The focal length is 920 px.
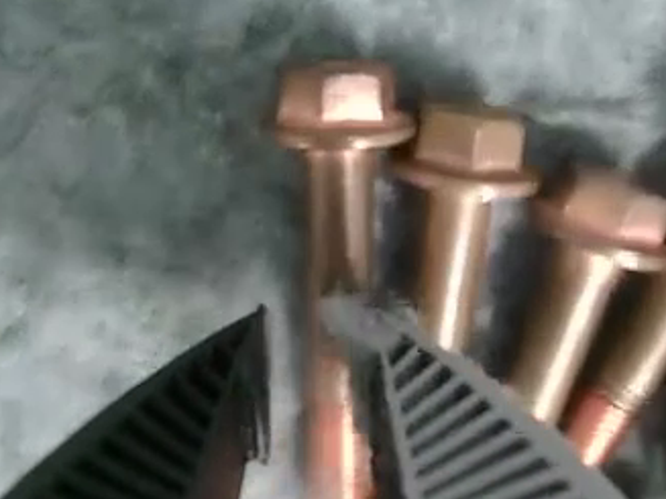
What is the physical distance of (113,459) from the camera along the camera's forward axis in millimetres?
102

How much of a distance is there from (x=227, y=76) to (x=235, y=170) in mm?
13

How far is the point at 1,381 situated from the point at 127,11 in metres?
0.056

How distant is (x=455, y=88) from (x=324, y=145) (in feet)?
0.075

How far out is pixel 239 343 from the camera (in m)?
0.125

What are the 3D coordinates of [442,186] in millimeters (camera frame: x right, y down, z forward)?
(14, -8, 120)

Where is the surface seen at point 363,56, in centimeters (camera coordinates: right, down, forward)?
(0.4, -2.7, 12.6)

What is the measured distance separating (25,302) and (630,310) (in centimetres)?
8.6

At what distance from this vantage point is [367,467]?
0.135 metres

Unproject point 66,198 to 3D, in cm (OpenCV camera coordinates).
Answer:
(-3.7, -0.7, 12.8)

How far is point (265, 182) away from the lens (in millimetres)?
129

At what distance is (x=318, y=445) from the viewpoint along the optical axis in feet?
0.439

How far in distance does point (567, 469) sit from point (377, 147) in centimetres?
4.8

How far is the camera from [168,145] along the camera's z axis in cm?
12.7

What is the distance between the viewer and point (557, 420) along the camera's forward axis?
13.7cm

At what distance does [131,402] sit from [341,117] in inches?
1.73

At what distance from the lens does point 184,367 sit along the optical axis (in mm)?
117

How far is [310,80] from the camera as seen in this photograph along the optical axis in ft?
0.389
